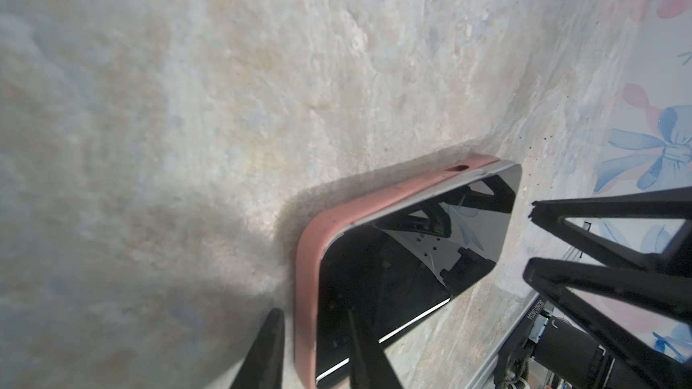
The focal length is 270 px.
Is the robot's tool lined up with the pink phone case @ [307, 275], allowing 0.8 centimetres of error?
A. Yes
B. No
B.

